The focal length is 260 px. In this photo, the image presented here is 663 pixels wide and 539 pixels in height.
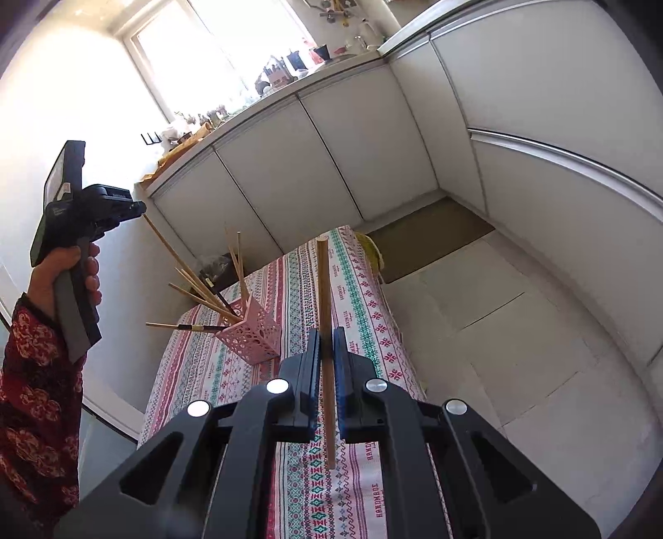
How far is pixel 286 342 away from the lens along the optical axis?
44.0 centimetres

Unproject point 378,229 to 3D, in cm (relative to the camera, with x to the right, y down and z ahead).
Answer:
(23.9, -21.3, 118.1)

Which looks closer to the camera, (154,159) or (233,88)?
(154,159)

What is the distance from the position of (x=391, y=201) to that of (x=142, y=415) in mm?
1212

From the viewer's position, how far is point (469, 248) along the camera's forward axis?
2.673 feet

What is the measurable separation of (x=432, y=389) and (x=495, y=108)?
27.62 inches

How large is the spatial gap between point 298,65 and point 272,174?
2.658 ft

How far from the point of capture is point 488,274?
0.69m

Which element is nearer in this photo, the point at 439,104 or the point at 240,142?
the point at 439,104

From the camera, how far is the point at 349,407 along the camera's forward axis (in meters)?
0.07

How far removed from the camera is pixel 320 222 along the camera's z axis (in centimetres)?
112.6

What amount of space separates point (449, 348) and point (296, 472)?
0.50m

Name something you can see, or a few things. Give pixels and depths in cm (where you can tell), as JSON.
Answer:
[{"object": "striped tablecloth", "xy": [365, 307], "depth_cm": 41.5}, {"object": "pink perforated utensil basket", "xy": [251, 336], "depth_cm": 39.0}, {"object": "wooden chopstick", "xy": [324, 299]}]

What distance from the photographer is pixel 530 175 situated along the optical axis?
0.43 metres

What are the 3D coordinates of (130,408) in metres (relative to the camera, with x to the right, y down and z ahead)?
(-0.474, 0.323, 0.414)

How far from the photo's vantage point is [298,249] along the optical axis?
2.229 ft

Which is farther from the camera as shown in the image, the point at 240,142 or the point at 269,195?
the point at 269,195

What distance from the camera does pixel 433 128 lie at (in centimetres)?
79.7
